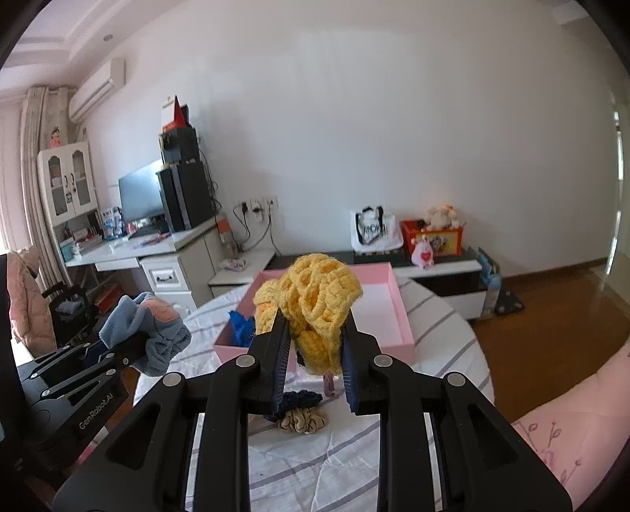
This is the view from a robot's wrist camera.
what depth is the beige scrunchie located at [303, 422] at
Report lengths in inches.
9.0
How far would I have to move to get from the dark blue scrunchie located at [301, 400] to the beige scrunchie located at [303, 422] in a straight line in inches?
1.1
Let me know how far beyond the dark blue scrunchie located at [301, 400] the low cabinet located at [445, 276] sits along the viewing direction. Report lengths in inches.
35.6
Determine whether the spot at [415, 169] or the pink box located at [402, 311] is closer to the camera.
pink box located at [402, 311]
What's the distance from my viewpoint to the spot at [421, 212] in inches?
55.3
Can you tell how far the spot at [312, 114] is from the camera in inches?
49.7
How far back from the lens is the spot at [173, 179] in inches?
46.4
